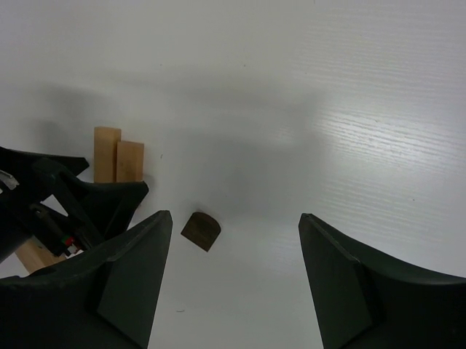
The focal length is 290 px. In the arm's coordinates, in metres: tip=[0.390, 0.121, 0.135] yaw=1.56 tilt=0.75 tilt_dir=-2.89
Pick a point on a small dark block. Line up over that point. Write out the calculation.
Small dark block: pixel (201, 229)
Spot straight below the gripper: (268, 179)
Error right in the picture ≈ -0.068 m
Error up in the picture ≈ -0.053 m
Picture right, in the arm's axes = (cos(yaw), sin(yaw)) = (cos(1.56), sin(1.56)) = (0.011, 1.000)
Picture up, in the arm's axes = (-sin(yaw), cos(yaw)) = (-1.000, 0.011)
Move = error right · picture right + error up · picture up = -0.068 · (0.011, 1.000) + (-0.053) · (-1.000, 0.011) = (0.052, -0.069) m
Target = tip + move = (0.390, 0.121) + (0.052, -0.069) = (0.442, 0.052) m
Length of the move = √(0.052² + (-0.069)²) = 0.086 m
Already lined up (within 0.02 m)? 0.086 ≥ 0.02, so no
